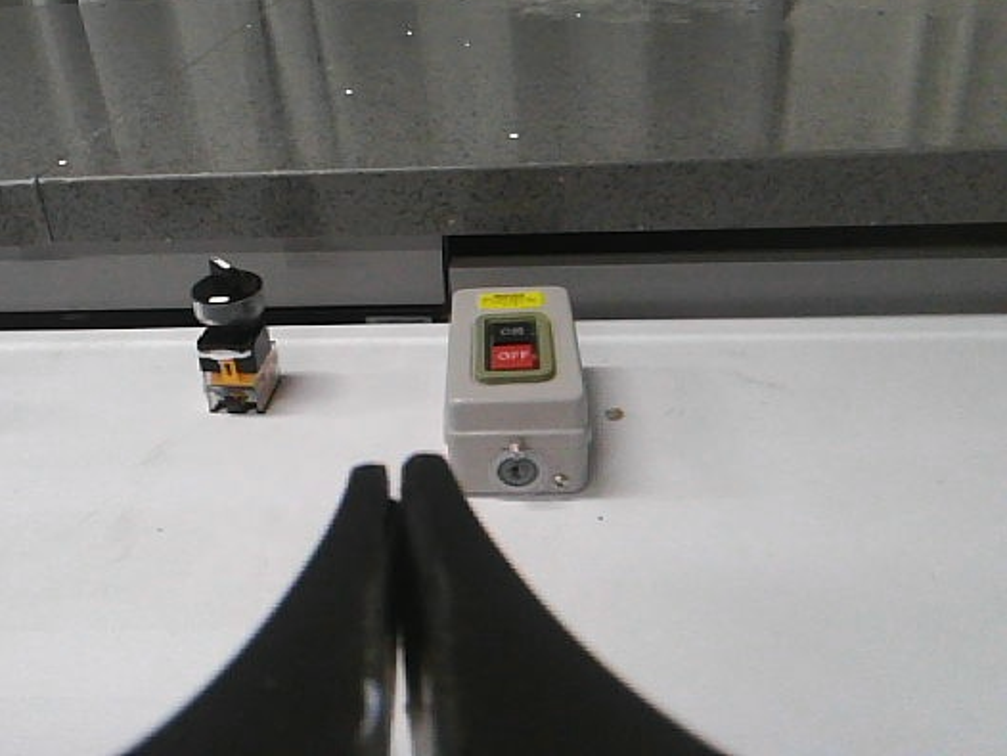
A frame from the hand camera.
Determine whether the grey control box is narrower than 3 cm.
no
